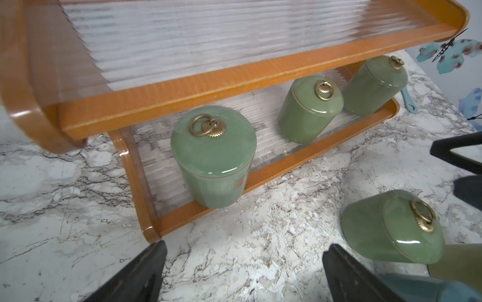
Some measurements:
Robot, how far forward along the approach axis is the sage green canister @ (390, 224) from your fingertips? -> 7.2 centimetres
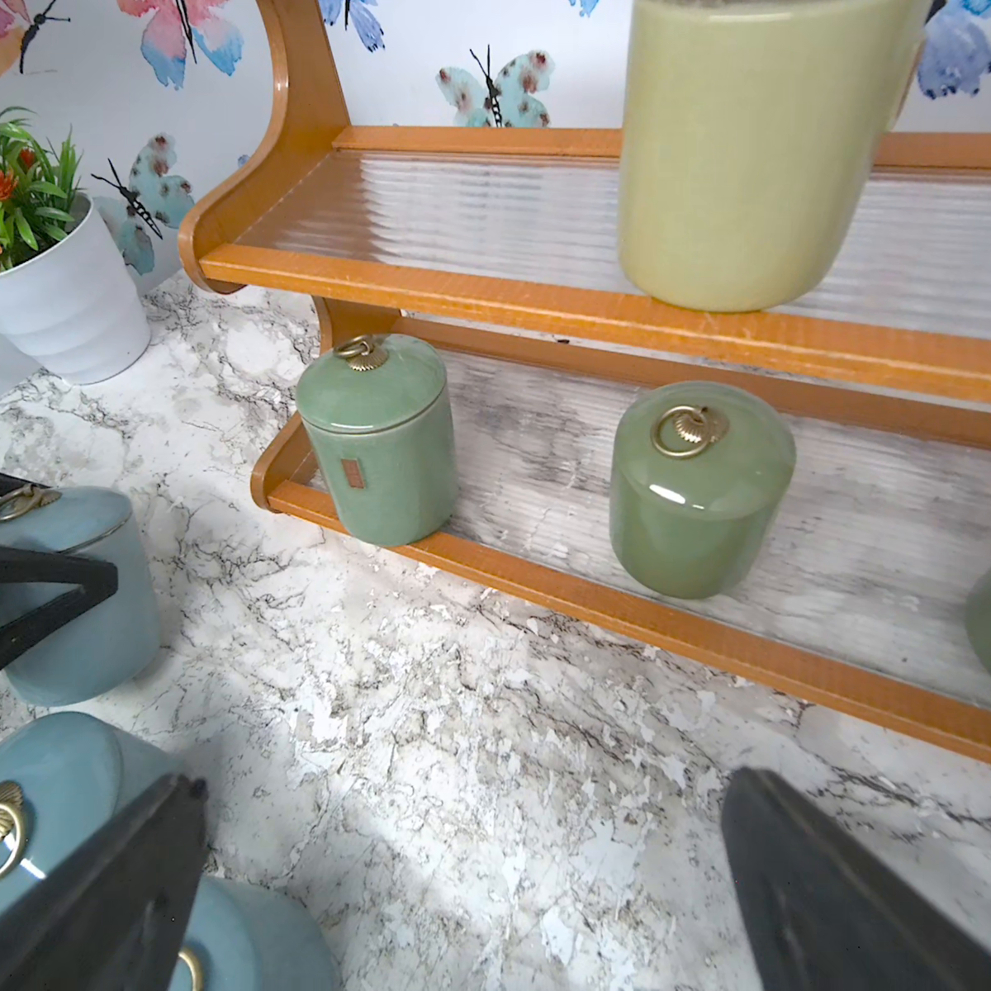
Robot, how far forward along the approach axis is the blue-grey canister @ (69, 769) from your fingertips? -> 8.5 centimetres
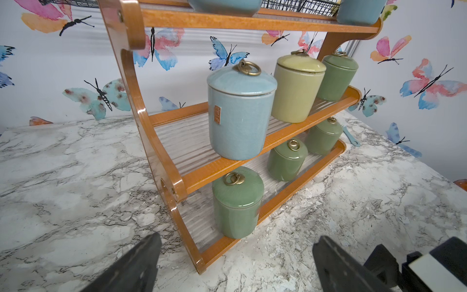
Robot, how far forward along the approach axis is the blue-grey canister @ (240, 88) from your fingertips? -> 10.1 centimetres
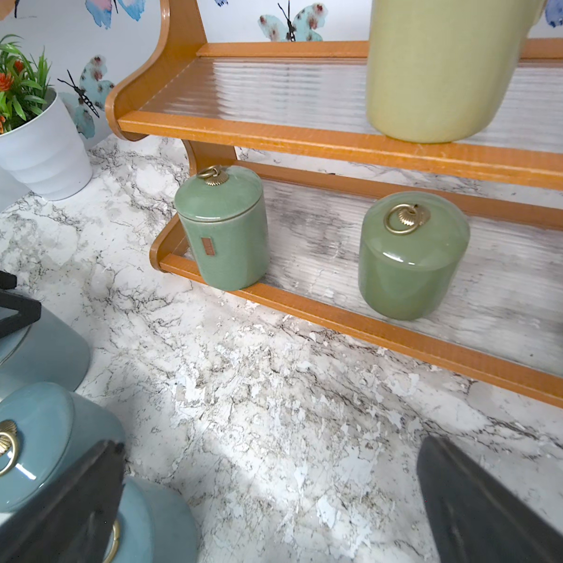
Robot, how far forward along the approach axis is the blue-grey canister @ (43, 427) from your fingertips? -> 8.1 centimetres
